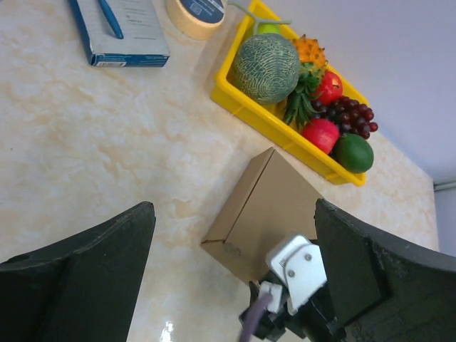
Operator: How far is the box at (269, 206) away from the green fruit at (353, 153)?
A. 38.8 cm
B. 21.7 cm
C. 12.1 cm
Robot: B
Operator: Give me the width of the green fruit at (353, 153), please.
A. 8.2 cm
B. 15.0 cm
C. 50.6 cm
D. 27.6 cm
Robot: A
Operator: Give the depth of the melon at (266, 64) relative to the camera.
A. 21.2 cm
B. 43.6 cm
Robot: B
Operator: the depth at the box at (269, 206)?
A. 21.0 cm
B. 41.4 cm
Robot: B
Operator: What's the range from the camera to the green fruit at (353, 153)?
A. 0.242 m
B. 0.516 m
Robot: B
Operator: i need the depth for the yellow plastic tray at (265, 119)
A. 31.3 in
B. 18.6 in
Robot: B
